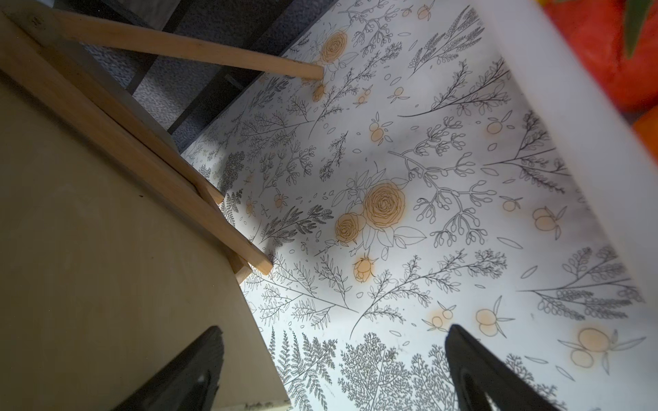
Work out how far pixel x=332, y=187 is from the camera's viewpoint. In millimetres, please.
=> 240 millimetres
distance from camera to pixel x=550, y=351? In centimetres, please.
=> 12.8 centimetres
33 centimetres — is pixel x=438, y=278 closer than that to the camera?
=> yes
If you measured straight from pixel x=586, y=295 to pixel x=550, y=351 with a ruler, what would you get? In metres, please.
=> 0.035 metres
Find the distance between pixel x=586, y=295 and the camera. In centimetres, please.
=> 12.4 centimetres
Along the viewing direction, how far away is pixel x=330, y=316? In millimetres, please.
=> 211 millimetres
